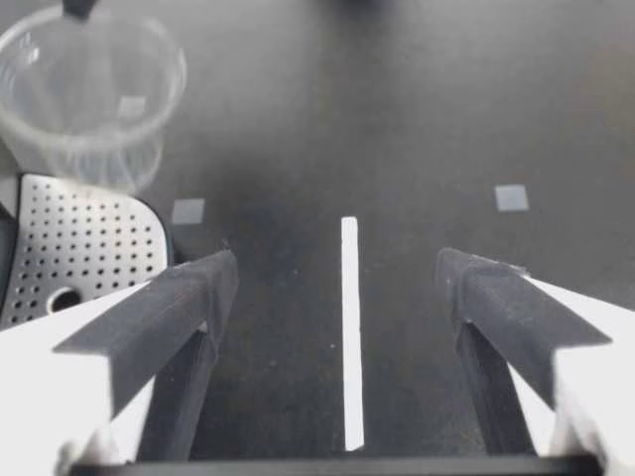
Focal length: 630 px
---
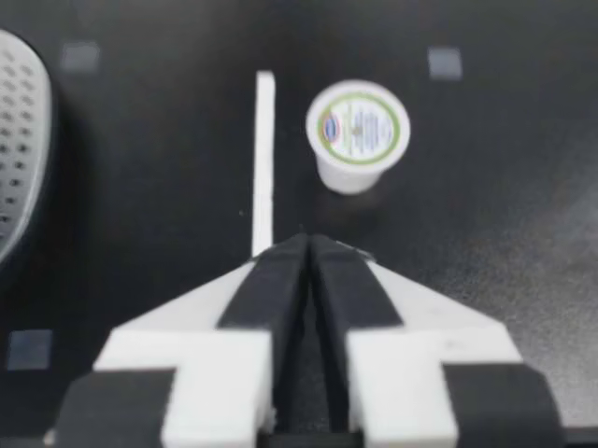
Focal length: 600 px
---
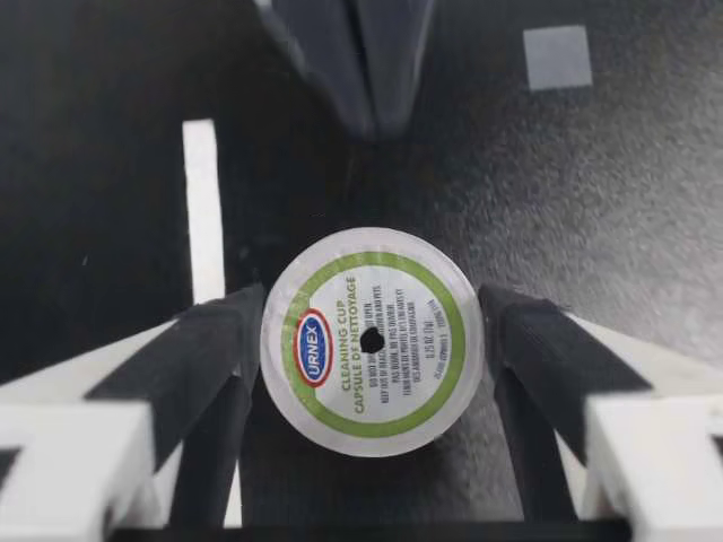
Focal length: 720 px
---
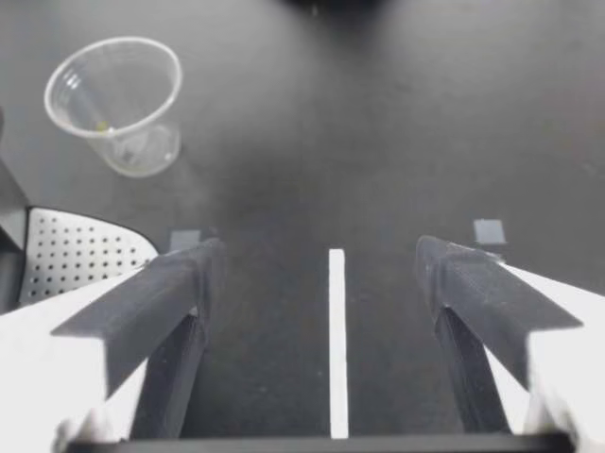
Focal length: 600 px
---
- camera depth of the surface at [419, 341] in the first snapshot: 14.5 in
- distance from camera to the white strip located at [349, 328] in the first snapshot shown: 14.7 in
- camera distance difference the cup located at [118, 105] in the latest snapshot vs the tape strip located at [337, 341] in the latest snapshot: 3.5 in
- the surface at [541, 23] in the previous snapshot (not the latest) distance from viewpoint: 8.4 in
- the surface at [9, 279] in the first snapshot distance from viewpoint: 14.7 in
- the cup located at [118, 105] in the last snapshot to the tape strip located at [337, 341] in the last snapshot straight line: 10.0 in
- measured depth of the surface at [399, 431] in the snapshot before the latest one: 5.0 in
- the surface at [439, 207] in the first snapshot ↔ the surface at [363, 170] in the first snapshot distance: 2.3 in
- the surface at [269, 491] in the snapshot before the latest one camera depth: 7.9 in
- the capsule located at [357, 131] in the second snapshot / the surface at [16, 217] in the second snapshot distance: 6.5 in
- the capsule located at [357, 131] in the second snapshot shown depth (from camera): 11.5 in
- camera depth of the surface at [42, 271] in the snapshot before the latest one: 8.1 in
